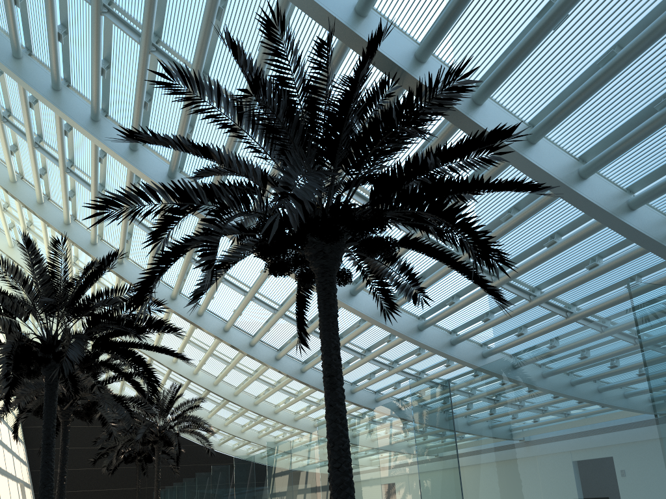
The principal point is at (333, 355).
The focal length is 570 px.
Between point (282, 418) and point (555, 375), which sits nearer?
point (555, 375)

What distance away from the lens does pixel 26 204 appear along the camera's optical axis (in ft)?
55.7

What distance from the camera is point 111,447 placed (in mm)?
31565

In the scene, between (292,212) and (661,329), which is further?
(292,212)

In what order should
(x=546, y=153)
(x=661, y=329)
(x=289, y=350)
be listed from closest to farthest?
(x=661, y=329)
(x=546, y=153)
(x=289, y=350)

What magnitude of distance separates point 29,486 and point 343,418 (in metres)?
28.9

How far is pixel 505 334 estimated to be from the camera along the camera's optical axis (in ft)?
45.2

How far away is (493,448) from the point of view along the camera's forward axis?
5615 millimetres

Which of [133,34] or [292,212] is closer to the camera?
[292,212]

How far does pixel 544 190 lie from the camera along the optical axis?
6144 mm

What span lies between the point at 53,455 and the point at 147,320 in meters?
3.27

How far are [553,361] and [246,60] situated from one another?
14.8ft

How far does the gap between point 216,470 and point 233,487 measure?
795mm

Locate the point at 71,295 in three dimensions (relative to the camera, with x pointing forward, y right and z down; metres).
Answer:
(10.61, -4.89, -1.10)

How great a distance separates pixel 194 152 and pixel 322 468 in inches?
187

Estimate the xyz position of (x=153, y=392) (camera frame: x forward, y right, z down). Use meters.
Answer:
(10.78, -3.42, 0.72)

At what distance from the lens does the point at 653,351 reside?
359cm

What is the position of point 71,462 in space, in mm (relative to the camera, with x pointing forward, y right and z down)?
(32514, -15010, 6200)

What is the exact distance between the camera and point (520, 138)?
7.89 m

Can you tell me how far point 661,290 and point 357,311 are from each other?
9.72m

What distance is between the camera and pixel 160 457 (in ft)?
77.2

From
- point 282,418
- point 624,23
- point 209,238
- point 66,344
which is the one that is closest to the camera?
point 209,238

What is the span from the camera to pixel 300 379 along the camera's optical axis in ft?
62.0
